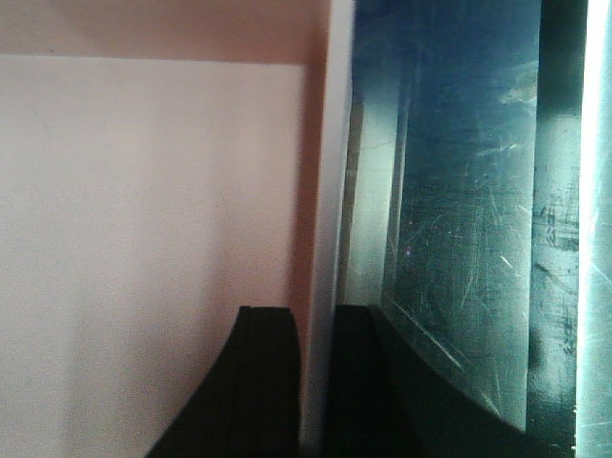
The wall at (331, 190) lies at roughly 107 mm from the camera.
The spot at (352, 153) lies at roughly 203 mm from the camera.
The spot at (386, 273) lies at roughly 195 mm from the camera.
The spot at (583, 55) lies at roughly 186 mm from the camera.
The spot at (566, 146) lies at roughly 184 mm from the camera.
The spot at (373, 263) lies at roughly 196 mm from the camera.
